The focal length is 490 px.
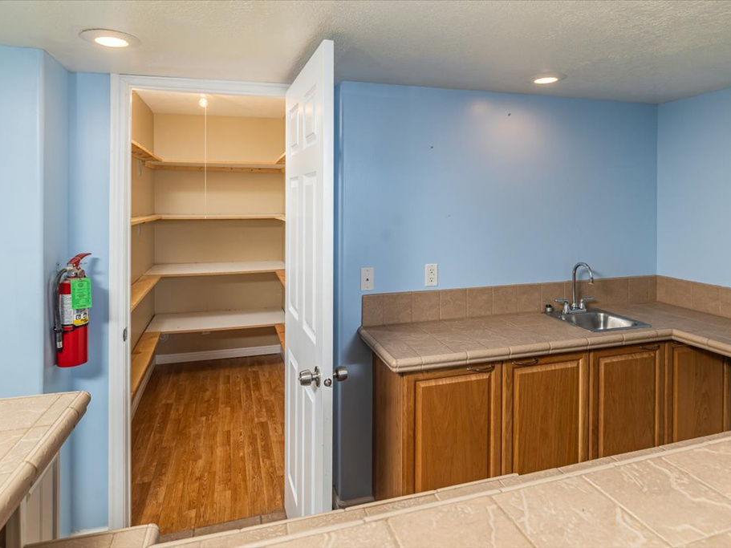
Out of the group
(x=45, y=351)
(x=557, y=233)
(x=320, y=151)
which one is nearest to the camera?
(x=320, y=151)

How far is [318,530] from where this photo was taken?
72 cm

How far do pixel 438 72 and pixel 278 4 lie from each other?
38.2 inches

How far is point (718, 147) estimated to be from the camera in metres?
2.69

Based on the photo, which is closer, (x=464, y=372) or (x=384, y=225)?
(x=464, y=372)

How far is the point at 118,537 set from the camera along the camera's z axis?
0.79 metres

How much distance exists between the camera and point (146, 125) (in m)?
4.08

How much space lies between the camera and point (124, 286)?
2.24 meters

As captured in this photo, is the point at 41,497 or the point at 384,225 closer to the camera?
the point at 41,497

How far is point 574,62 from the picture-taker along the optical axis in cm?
208

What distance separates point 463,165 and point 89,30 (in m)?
1.76

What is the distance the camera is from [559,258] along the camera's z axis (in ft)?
9.37

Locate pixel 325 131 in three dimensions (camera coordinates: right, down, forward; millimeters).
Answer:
(-129, -455, 1571)

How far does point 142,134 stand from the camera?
3847 millimetres

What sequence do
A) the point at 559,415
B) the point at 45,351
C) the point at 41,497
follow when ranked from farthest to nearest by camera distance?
1. the point at 559,415
2. the point at 45,351
3. the point at 41,497

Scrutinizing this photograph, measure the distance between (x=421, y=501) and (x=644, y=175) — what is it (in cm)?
271

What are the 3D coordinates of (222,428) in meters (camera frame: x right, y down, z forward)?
(-1.02, 1.10, 3.48)

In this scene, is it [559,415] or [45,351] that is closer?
[45,351]

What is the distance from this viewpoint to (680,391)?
8.05 ft

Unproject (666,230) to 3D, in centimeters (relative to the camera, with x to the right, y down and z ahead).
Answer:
(182, -26, 301)

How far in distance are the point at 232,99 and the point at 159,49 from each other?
2.28 m

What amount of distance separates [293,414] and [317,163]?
1.20m

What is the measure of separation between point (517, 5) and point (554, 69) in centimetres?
80
